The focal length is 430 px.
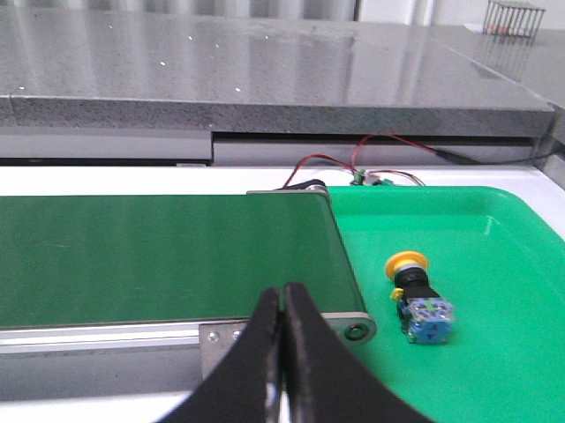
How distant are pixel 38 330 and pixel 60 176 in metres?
0.328

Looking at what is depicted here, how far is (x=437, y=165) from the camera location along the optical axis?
2.023 feet

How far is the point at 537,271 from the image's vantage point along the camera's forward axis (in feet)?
1.403

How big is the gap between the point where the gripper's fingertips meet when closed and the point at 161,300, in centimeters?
19.2

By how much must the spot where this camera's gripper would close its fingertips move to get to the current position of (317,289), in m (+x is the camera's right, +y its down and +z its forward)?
(0.023, 0.030, 0.186)

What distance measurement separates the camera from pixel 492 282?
0.412 metres

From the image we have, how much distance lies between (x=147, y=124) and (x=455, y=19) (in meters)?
0.963

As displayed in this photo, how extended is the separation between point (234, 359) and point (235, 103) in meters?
0.477

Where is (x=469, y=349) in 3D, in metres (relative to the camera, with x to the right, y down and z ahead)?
(0.149, 0.116, 0.344)

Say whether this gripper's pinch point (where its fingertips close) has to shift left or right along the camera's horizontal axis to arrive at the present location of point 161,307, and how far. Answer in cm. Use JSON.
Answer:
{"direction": "left", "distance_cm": 7.9}

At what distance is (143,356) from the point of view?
0.937ft

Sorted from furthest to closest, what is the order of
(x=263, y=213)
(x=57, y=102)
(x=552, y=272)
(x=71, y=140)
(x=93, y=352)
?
(x=71, y=140) → (x=57, y=102) → (x=552, y=272) → (x=263, y=213) → (x=93, y=352)

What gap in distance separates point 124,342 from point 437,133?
0.465 meters

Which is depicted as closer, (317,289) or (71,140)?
(317,289)

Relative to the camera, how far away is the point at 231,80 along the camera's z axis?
0.605m

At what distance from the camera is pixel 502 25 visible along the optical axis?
1045 mm

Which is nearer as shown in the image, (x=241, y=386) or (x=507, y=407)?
(x=241, y=386)

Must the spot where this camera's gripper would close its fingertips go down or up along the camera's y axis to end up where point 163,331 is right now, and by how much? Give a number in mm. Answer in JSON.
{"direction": "down", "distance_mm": 50}

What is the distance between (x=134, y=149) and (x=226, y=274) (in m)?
0.324

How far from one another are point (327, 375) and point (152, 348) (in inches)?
9.31

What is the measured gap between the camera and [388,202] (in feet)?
1.616

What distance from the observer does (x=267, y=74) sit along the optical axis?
64.1 centimetres

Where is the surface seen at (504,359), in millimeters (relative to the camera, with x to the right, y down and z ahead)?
(173, 122, 337)

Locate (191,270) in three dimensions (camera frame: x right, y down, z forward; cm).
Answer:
(-6.4, 5.0, 31.3)

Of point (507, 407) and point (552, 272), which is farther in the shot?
point (552, 272)

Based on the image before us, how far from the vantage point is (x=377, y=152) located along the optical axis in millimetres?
600

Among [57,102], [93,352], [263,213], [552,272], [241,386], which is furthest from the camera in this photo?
[57,102]
